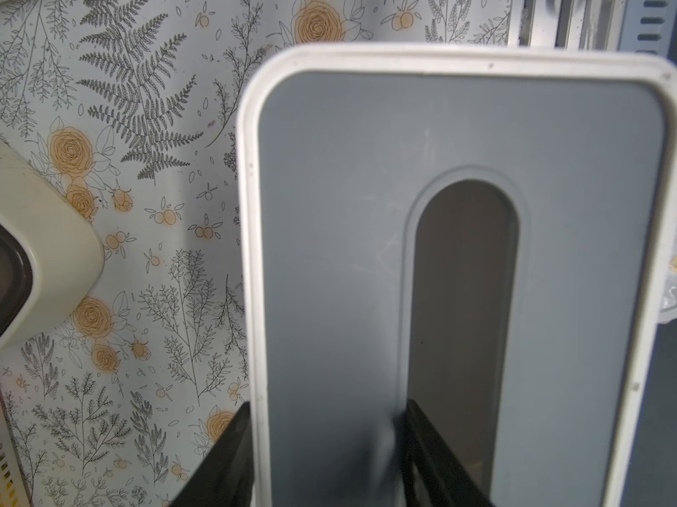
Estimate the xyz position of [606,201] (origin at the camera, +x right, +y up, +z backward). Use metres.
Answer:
(0.073, 0.013, -0.082)

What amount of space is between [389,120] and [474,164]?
25mm

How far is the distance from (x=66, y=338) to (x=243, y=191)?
13.29 inches

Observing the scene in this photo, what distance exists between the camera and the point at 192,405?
11.45 inches

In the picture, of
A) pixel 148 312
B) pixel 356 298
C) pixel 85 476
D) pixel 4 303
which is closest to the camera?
pixel 356 298

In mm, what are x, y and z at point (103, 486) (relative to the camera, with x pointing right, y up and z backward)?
(-264, -245, -307)

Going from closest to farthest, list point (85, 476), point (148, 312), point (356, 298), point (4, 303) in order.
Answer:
point (356, 298), point (4, 303), point (148, 312), point (85, 476)

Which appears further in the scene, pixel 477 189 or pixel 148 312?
pixel 148 312

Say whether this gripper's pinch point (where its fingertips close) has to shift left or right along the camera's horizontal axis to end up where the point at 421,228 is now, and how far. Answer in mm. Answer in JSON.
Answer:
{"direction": "right", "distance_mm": 27}

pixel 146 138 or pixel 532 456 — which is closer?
pixel 532 456

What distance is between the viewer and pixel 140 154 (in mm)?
243

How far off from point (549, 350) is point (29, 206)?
1.051 ft

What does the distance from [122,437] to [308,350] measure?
13.91 inches

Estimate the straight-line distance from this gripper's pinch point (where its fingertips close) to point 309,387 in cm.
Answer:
2.4

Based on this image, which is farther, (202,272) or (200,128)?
(202,272)

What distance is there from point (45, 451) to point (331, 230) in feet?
1.449

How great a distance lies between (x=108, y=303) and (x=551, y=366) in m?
0.340

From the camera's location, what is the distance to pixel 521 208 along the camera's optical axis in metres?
0.080

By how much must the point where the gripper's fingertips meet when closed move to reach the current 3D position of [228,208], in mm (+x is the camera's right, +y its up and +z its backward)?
(-95, 89, -159)

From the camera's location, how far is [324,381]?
7.8 centimetres

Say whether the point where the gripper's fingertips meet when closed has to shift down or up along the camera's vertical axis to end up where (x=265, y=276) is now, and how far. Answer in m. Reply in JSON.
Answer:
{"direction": "up", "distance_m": 0.044}

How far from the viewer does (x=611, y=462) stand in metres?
0.095

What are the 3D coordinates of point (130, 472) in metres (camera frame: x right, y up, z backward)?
(-0.230, -0.226, -0.305)

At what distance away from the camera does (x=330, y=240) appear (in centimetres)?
7.4

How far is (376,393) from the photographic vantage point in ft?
0.266

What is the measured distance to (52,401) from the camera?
0.286m

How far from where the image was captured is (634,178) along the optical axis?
0.082 metres
